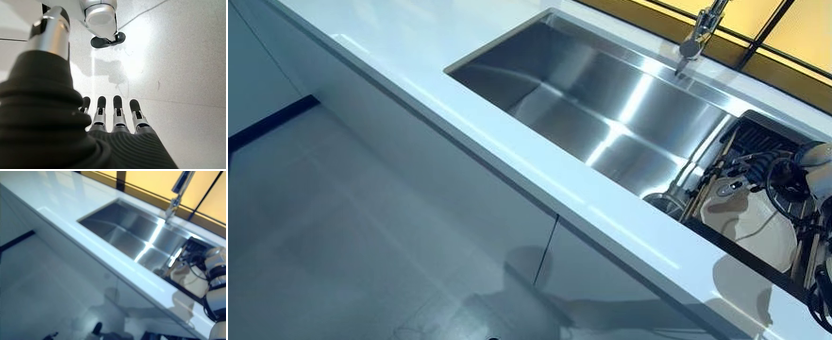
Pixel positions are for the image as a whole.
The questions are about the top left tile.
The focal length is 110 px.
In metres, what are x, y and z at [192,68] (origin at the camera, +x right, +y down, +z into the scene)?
(0.427, -0.054, 0.556)

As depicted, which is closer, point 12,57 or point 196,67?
point 12,57

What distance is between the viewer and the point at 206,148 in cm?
64.1

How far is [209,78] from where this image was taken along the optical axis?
55.3 centimetres

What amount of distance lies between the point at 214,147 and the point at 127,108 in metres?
0.51

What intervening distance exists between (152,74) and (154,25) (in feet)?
0.78

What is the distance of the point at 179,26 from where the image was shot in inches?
20.71

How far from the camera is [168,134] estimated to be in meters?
0.66

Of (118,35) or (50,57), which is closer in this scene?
(50,57)

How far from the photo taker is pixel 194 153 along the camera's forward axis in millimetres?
660

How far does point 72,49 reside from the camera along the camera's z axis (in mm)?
635

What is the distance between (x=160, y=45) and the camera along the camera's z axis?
55.6 centimetres

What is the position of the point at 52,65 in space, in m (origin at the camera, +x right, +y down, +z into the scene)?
(-0.032, -0.008, 0.069)

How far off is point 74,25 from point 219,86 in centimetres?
79.3

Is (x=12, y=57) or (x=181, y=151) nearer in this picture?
(x=12, y=57)

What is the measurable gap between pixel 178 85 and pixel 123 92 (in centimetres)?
28.1

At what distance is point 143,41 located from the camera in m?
0.56

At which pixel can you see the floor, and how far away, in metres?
[184, 63], 0.558 metres
